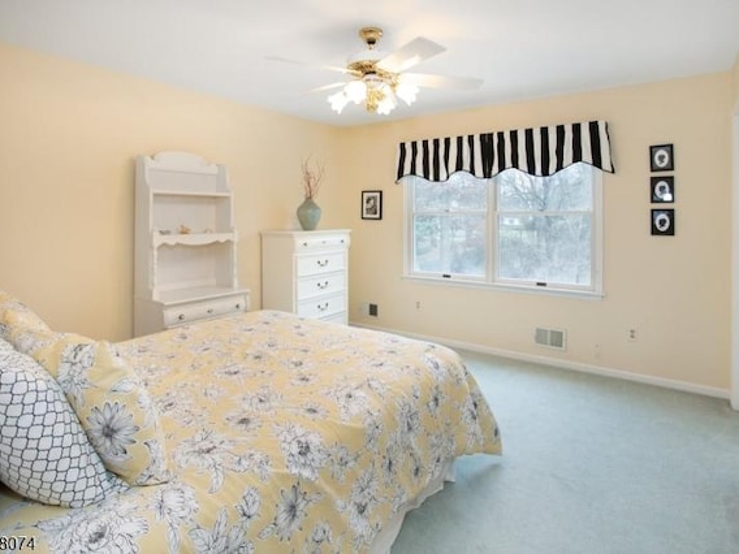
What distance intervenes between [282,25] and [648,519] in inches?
123

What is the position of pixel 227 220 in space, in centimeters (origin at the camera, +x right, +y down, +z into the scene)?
(-124, -49, 418)

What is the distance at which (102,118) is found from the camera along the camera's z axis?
11.5ft

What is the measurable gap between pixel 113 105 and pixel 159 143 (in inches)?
16.2

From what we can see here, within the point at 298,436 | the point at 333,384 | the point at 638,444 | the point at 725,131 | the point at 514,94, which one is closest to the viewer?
the point at 298,436

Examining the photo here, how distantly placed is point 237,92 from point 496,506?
3704 millimetres

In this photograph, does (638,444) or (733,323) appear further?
(733,323)

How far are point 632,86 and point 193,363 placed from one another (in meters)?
3.81

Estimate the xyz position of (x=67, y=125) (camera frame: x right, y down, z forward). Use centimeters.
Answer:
(-208, -104, 334)

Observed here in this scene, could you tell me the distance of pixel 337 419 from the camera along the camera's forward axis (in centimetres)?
175

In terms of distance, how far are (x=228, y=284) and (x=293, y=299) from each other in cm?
61

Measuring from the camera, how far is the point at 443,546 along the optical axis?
196 centimetres

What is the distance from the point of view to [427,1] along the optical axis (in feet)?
7.91

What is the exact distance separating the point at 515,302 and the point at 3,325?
12.7ft

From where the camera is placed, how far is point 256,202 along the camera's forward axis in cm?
472

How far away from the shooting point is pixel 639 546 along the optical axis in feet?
6.32

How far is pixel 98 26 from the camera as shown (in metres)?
2.77

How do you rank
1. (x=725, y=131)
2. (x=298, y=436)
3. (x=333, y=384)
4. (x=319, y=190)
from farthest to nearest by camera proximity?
(x=319, y=190) → (x=725, y=131) → (x=333, y=384) → (x=298, y=436)

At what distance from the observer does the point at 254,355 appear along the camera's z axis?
246cm

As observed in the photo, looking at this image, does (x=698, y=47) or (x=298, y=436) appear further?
(x=698, y=47)

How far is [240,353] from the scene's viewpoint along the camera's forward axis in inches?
98.9

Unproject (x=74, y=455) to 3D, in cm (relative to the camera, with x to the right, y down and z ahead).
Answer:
(-74, 45, 122)

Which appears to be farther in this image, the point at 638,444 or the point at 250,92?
the point at 250,92
